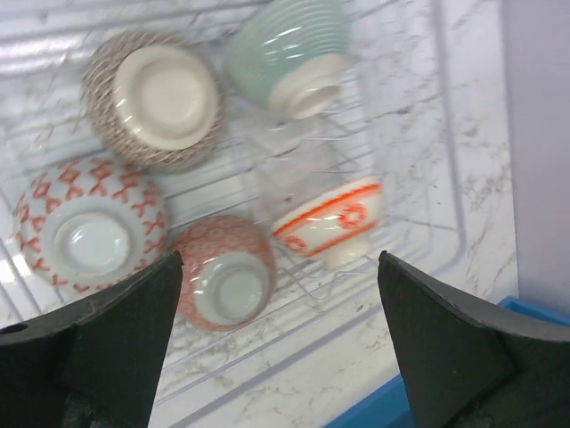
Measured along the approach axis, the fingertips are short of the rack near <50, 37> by 0.210 metres.
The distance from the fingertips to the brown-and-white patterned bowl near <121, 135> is 0.176 metres.
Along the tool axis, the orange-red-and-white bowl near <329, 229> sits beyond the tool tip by 0.095 metres.
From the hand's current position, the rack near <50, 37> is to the left.
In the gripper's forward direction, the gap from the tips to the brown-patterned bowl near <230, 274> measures 0.075 metres.
